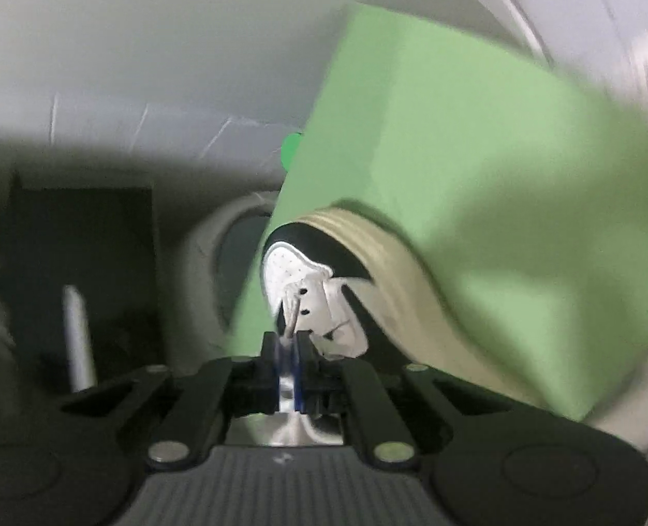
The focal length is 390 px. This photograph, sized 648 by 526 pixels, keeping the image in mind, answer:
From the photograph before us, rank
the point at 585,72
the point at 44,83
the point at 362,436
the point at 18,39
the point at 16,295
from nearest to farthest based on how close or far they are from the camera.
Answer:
the point at 362,436, the point at 585,72, the point at 18,39, the point at 44,83, the point at 16,295

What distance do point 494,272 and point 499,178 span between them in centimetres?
5.3

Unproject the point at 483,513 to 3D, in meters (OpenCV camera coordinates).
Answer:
(0.024, 0.036, 0.043)

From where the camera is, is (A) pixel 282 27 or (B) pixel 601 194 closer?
(B) pixel 601 194

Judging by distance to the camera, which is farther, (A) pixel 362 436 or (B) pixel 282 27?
(B) pixel 282 27

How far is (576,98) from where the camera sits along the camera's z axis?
15.5 cm

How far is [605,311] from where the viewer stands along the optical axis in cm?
15.4

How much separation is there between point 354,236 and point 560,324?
12.7 cm

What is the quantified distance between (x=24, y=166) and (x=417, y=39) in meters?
0.466

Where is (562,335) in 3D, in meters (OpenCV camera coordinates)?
(0.128, 0.039, 0.173)

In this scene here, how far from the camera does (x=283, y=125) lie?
0.455 metres

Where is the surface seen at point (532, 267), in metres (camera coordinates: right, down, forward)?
(0.114, 0.003, 0.186)

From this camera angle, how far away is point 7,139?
30.5cm

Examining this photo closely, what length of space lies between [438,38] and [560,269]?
163mm

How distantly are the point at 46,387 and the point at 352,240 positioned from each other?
0.360 m

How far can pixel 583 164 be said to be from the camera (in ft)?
0.522

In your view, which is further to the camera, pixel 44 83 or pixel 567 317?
pixel 44 83

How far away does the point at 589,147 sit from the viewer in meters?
0.155

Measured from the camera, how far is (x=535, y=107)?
0.175m

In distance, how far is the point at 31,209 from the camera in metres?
0.357

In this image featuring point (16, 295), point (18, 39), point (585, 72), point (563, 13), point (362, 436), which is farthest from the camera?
point (563, 13)

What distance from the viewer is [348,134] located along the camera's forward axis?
28.9 cm

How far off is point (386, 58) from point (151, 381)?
26.3 cm
